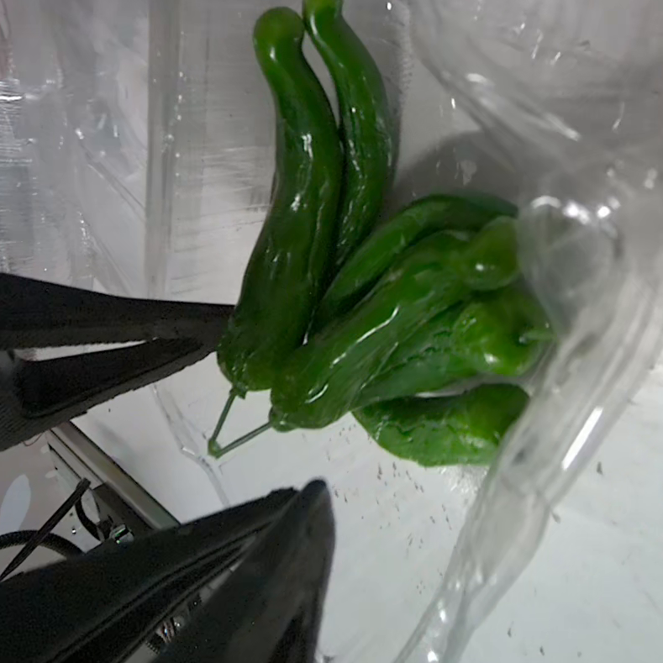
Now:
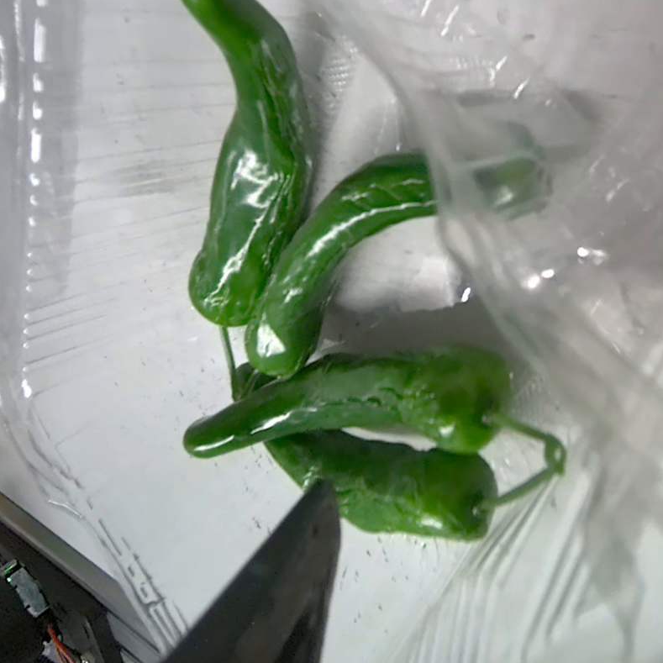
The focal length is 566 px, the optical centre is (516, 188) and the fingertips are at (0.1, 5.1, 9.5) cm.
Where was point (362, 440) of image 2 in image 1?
[429, 397]
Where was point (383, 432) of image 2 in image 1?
[447, 392]
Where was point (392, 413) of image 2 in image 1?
[444, 362]
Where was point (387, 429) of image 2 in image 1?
[451, 390]
